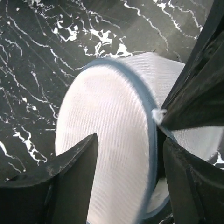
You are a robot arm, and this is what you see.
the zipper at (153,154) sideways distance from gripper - Right by 0.6 inches.
